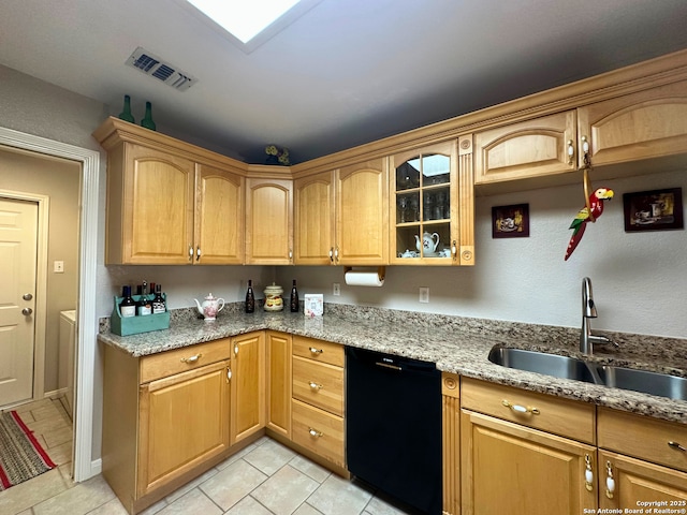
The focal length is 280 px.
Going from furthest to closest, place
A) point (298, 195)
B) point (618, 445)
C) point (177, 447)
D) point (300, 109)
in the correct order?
point (298, 195) → point (300, 109) → point (177, 447) → point (618, 445)

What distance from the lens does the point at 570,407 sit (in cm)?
107

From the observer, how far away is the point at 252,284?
8.99ft

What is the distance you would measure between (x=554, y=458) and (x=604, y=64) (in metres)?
1.88

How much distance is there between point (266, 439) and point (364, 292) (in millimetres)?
1348

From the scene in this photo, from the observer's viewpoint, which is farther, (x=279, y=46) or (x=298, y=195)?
(x=298, y=195)

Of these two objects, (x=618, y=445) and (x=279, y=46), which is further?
(x=279, y=46)

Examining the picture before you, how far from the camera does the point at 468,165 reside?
1.56 metres

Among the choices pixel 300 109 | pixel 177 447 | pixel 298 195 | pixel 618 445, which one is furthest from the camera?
pixel 298 195

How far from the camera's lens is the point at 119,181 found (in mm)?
1696

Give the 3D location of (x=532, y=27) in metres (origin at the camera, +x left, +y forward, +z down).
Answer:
(-0.83, 1.22, -1.01)

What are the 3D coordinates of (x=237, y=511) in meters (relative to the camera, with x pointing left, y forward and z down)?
(0.56, 1.50, 1.36)

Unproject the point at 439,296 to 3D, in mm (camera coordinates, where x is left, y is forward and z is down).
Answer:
(-683, 1989, 278)

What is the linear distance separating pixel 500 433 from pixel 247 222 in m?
2.09

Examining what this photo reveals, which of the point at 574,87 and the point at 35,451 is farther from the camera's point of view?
the point at 35,451

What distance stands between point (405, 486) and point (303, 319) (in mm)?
1255

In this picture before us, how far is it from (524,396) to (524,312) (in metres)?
0.68

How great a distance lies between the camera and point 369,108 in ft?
6.19

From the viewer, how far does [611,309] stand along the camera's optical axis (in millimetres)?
1491

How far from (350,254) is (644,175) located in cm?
164

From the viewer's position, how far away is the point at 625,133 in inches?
46.9

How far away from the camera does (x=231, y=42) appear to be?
4.31ft

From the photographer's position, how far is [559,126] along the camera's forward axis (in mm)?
1325
